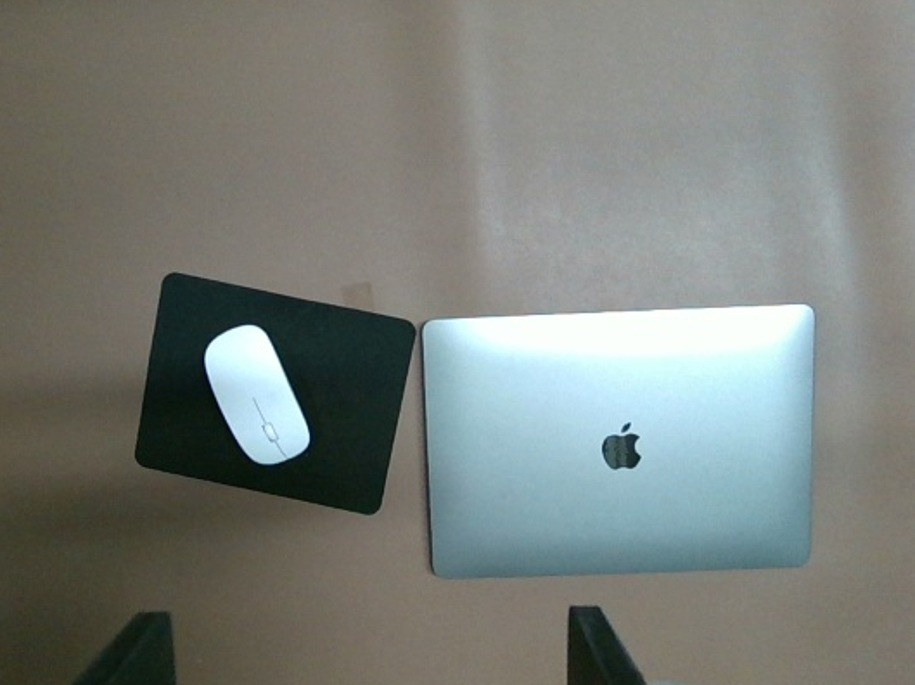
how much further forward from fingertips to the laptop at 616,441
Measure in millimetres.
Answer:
approx. 361 mm
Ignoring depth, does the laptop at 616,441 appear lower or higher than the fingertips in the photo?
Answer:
higher
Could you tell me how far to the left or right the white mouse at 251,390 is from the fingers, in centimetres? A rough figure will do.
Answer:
left 12 cm
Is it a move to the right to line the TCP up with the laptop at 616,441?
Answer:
yes
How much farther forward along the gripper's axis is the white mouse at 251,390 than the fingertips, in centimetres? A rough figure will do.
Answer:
approx. 35 cm
